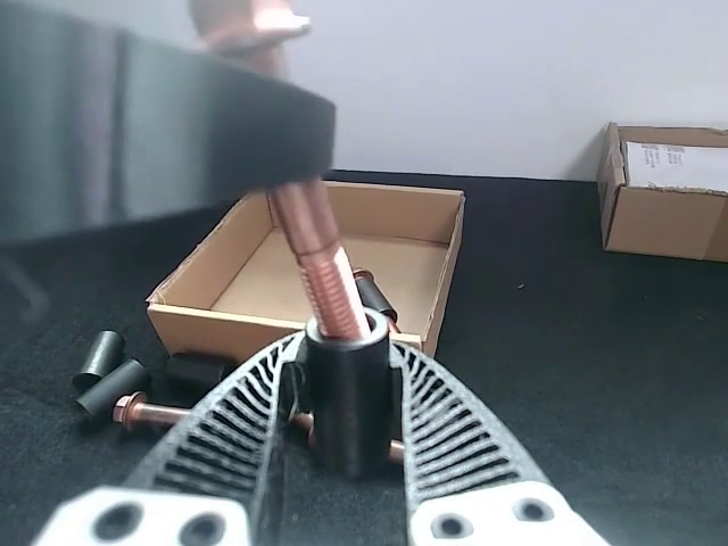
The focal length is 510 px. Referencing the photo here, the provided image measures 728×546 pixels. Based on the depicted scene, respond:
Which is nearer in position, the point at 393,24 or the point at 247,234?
the point at 247,234

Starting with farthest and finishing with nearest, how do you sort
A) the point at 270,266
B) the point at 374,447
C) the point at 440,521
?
the point at 270,266, the point at 374,447, the point at 440,521

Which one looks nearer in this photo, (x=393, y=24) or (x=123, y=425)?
(x=123, y=425)

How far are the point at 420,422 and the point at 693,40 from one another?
414mm

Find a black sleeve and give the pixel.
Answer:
(348,415)

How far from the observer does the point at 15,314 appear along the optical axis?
35.0 cm

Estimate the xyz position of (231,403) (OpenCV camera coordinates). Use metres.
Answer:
(-0.029, 0.025, 0.101)

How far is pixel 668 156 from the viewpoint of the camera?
396 mm

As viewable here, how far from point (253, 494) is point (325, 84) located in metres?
0.451

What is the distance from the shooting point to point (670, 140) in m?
0.415

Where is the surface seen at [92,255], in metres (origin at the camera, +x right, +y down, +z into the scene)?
(-0.226, -0.014, 0.407)

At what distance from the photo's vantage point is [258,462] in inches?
3.49

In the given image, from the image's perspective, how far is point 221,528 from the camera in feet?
0.237

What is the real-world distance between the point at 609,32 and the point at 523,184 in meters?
0.133

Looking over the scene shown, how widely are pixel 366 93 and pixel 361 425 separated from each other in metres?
0.406

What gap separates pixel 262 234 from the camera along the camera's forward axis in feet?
1.303

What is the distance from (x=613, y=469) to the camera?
0.749 ft

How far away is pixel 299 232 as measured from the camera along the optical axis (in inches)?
3.98
